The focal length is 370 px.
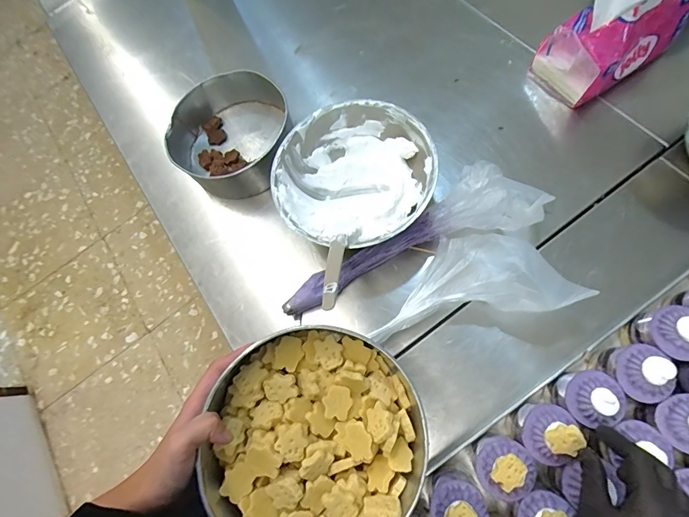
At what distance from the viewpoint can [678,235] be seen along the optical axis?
49.5 centimetres

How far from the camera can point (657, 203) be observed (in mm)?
594

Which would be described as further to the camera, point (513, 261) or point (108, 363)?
point (108, 363)

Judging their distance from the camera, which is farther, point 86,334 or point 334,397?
point 86,334

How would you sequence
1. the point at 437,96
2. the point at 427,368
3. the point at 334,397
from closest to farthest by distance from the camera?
the point at 334,397
the point at 427,368
the point at 437,96

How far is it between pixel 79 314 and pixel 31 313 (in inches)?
6.63

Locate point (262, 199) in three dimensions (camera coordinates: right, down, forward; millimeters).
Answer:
(-138, -100, 627)

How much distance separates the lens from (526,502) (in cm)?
37.8

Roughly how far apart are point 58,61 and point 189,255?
7.728 ft

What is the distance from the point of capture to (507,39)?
0.629m

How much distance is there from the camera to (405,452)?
0.364m

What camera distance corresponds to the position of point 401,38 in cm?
68.7

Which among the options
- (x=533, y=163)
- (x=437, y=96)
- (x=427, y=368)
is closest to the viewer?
(x=427, y=368)

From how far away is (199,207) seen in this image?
0.638 meters

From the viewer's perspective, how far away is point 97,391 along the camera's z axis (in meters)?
1.326

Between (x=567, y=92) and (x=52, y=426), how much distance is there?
1722mm

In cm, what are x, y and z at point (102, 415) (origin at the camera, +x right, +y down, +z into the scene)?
(-83.3, 54.0, 127.3)

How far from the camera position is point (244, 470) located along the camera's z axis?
13.45 inches

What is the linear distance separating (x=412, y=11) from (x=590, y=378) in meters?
0.677

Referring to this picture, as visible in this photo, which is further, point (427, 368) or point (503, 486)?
point (427, 368)

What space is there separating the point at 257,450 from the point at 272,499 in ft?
0.165

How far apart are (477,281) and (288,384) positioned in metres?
0.268

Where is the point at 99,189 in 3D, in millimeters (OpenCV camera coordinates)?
(-1069, -299, 1615)
